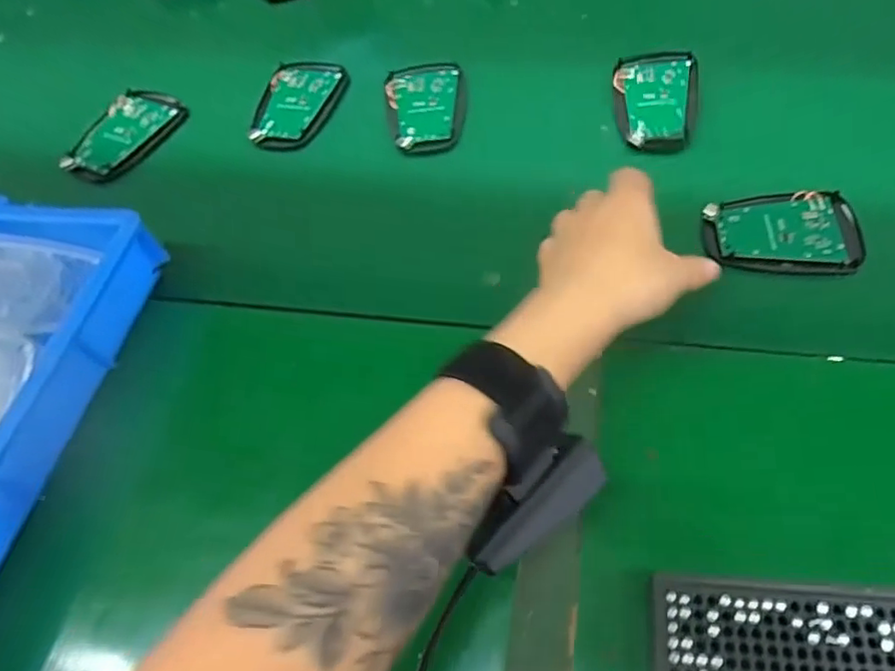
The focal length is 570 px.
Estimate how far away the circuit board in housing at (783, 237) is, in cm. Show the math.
Edge pixels: (700, 234), (862, 234)
Physical size ≈ 10.7 cm
Size in the image = 862 − 700 = 162 px
Depth = focal length × physical size ÷ size in the image = 570 × 10.7 ÷ 162 = 37.6 cm
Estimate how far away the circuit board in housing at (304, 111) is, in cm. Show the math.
Edge pixels: (318, 62), (274, 150)
Physical size ≈ 8.2 cm
Size in the image = √((318 − 274)² + (150 − 62)²) = 98 px
Depth = focal length × physical size ÷ size in the image = 570 × 8.2 ÷ 98 = 47.7 cm
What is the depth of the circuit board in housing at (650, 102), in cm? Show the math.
Edge pixels: (654, 52), (654, 153)
Physical size ≈ 7.7 cm
Size in the image = 153 − 52 = 101 px
Depth = focal length × physical size ÷ size in the image = 570 × 7.7 ÷ 101 = 43.5 cm
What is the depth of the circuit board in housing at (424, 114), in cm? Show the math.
Edge pixels: (425, 64), (425, 154)
Physical size ≈ 7.3 cm
Size in the image = 154 − 64 = 90 px
Depth = focal length × physical size ÷ size in the image = 570 × 7.3 ÷ 90 = 46.2 cm
